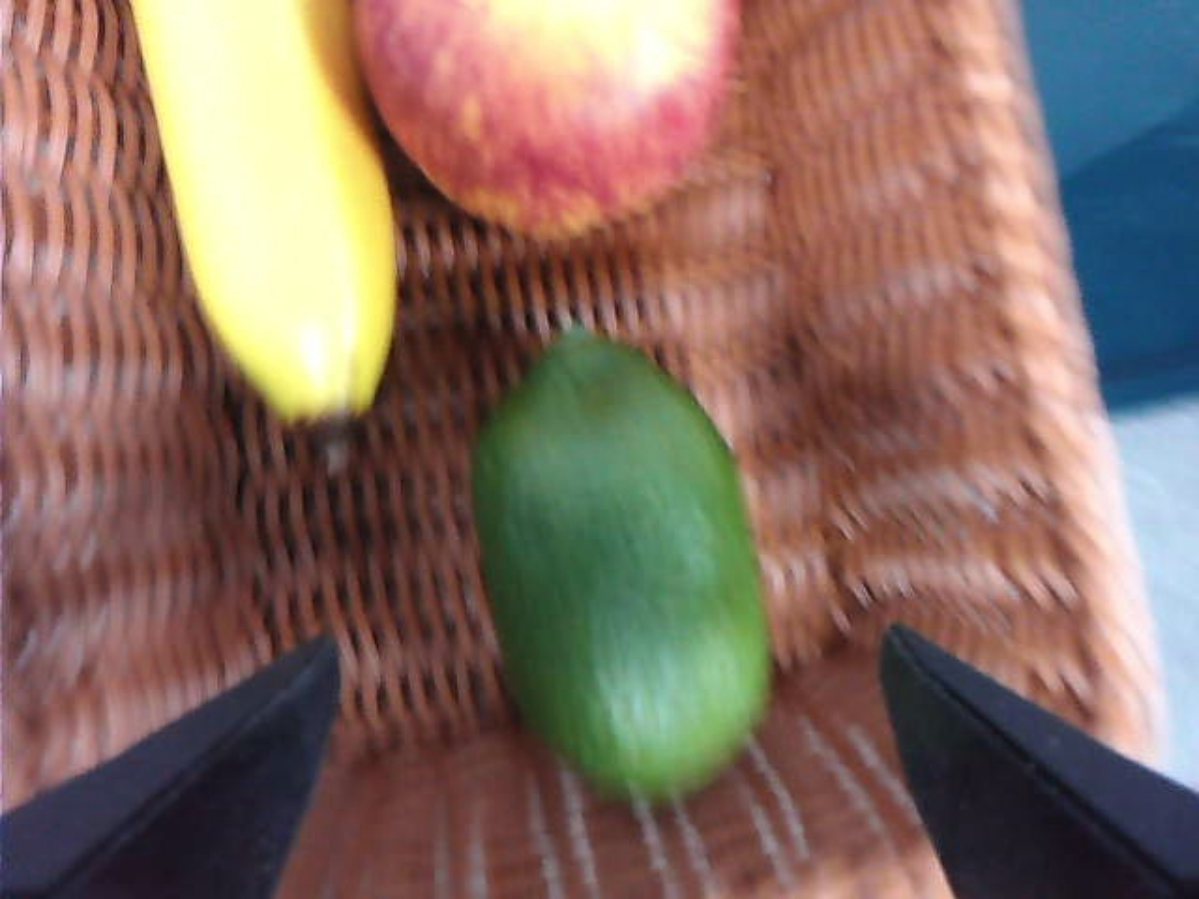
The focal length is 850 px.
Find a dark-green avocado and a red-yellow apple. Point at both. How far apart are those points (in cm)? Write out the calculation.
Dark-green avocado: pixel (619, 564), depth ≈ 14.3 cm
Red-yellow apple: pixel (546, 96), depth ≈ 14.0 cm
Difference in the image plane ≈ 7.8 cm
Depth difference = 14.3 - 14.0 = 0.3 cm
Distance = √(difference in the image plane² + depth difference²) = √(7.8² + 0.3²) = 7.8 cm
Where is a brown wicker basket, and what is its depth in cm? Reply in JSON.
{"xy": [900, 375], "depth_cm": 17.8}
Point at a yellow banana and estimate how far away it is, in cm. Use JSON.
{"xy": [265, 188], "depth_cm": 15.3}
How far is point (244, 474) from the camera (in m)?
0.190
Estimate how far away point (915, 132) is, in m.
0.168
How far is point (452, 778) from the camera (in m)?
0.177
